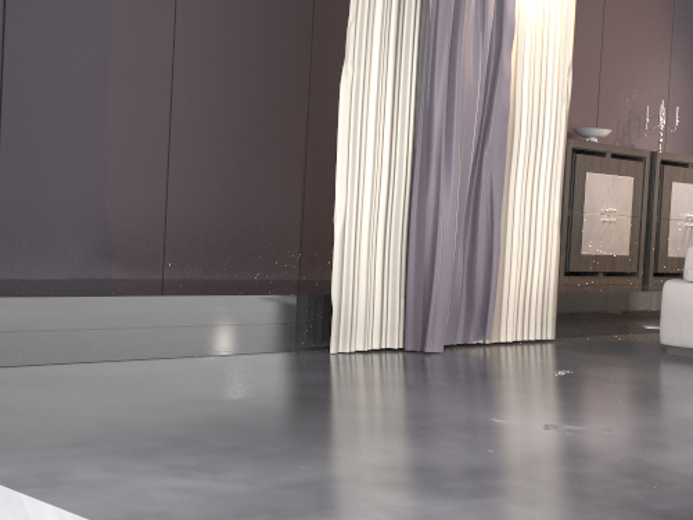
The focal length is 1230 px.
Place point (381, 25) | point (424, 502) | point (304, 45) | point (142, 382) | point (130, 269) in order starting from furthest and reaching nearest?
1. point (304, 45)
2. point (130, 269)
3. point (381, 25)
4. point (142, 382)
5. point (424, 502)

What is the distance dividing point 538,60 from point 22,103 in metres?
2.99

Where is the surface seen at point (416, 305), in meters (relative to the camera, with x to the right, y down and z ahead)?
(0.38, 0.25, 6.67)

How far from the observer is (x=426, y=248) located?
22.0 feet

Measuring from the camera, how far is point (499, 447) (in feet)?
13.2

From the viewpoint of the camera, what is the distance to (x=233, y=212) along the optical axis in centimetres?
743

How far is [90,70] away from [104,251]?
3.21 feet

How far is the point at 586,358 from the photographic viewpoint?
6.83 metres

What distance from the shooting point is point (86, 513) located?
2983 millimetres

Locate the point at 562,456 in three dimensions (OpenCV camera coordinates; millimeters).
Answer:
(694, 636, 3908)

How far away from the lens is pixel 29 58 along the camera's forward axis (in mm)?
6518

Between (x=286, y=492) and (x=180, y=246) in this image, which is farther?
(x=180, y=246)

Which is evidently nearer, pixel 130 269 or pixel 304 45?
pixel 130 269

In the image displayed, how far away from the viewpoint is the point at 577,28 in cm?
950

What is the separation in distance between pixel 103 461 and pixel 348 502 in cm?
80

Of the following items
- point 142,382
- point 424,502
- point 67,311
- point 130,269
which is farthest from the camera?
point 130,269

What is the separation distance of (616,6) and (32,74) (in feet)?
16.8

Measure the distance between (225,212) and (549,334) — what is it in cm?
215

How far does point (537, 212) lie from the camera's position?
7.52 m

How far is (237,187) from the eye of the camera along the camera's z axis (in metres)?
7.44

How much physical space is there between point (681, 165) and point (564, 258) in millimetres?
1813

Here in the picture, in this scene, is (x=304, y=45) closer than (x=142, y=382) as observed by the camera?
No

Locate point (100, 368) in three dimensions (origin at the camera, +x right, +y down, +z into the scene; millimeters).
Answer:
(-1071, 475, 5529)
